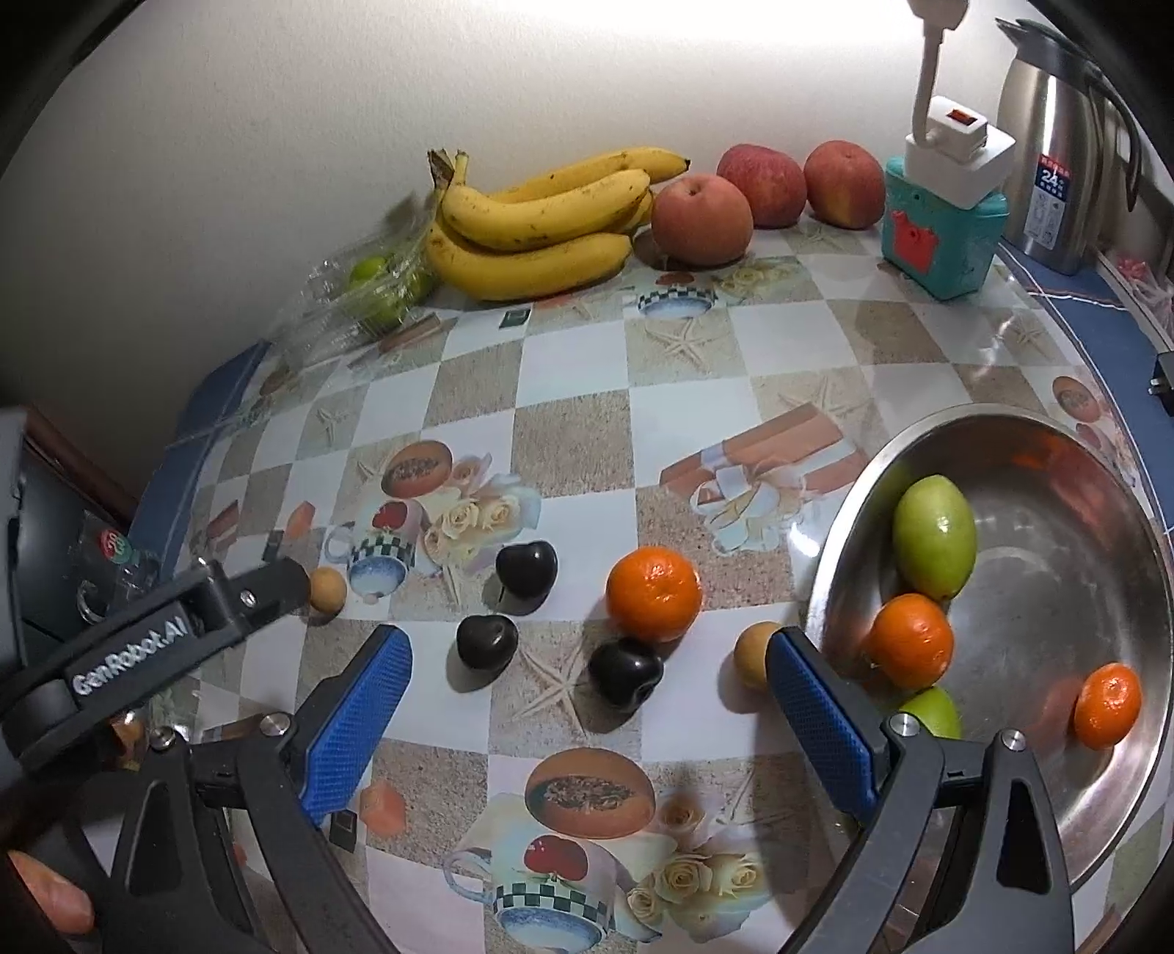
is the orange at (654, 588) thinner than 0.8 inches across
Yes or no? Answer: no
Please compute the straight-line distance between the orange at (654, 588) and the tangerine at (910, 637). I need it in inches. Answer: The straight-line distance between the orange at (654, 588) and the tangerine at (910, 637) is 3.8 inches.
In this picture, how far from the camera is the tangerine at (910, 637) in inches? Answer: From where the picture was taken, the tangerine at (910, 637) is about 4.8 inches away.
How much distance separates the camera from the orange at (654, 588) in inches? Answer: The distance between the camera and the orange at (654, 588) comes out to 6.2 inches.
